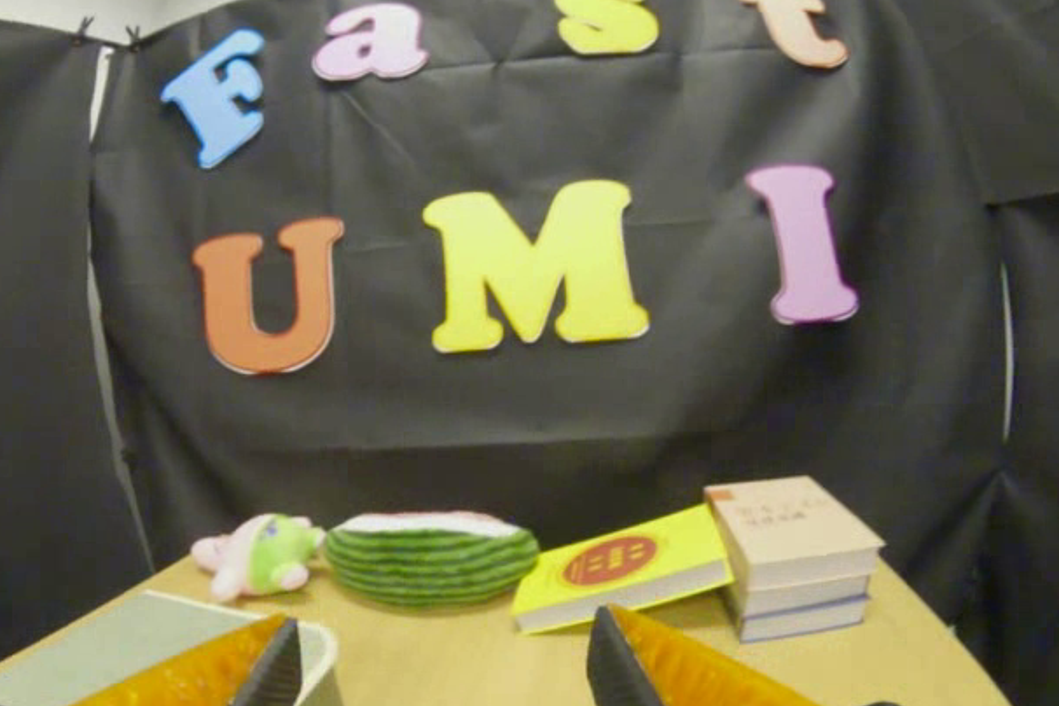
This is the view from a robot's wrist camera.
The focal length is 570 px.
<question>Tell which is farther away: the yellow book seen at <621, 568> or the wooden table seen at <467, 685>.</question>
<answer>yellow book</answer>
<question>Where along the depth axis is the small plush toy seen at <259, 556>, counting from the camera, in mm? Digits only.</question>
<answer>794</answer>
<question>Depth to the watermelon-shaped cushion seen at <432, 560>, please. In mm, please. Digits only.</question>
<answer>715</answer>
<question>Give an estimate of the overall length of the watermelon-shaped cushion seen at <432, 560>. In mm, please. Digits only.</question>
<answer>293</answer>
